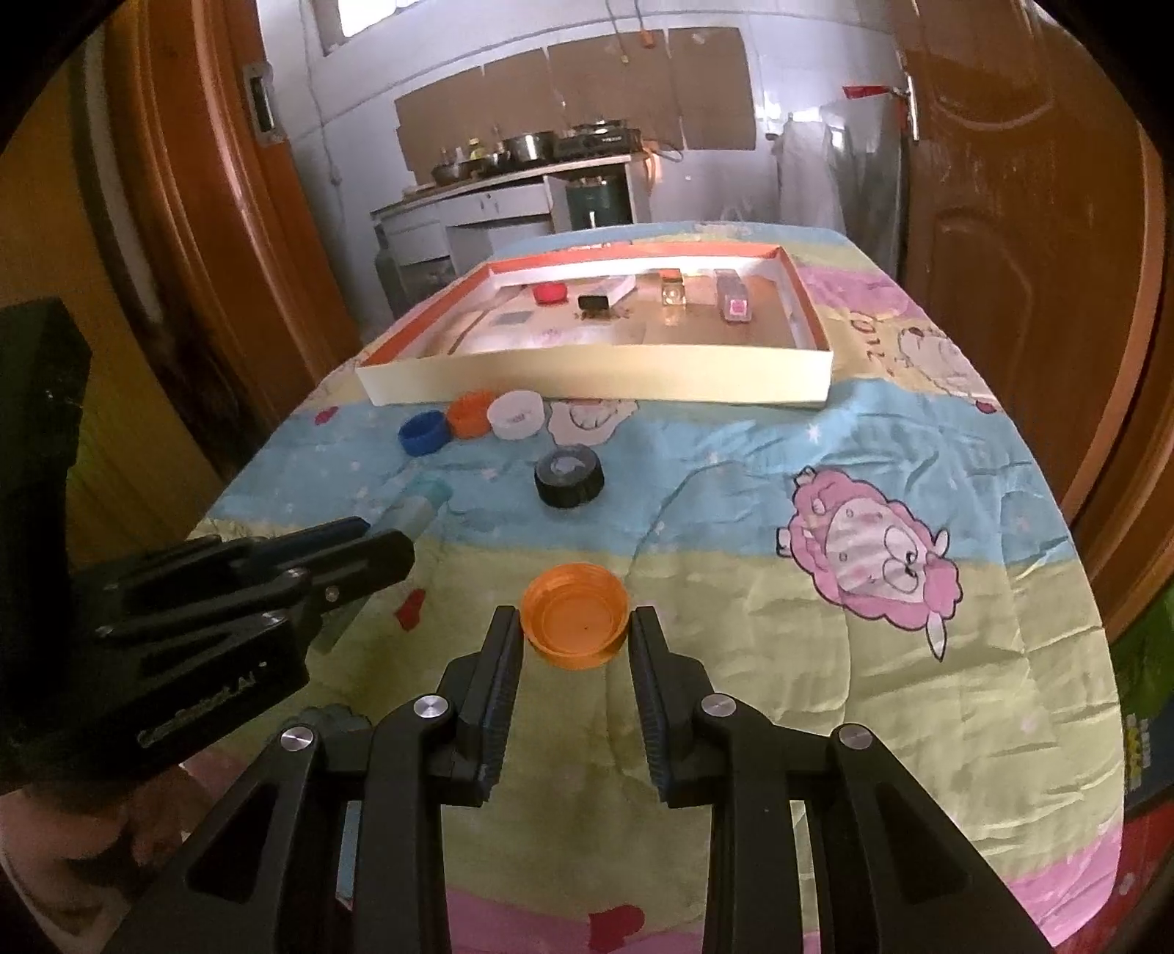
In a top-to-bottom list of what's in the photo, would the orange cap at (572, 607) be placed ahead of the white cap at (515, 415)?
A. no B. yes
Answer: A
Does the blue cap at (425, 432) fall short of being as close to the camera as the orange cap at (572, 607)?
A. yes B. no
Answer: A
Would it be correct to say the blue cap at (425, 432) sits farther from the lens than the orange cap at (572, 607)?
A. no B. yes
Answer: B
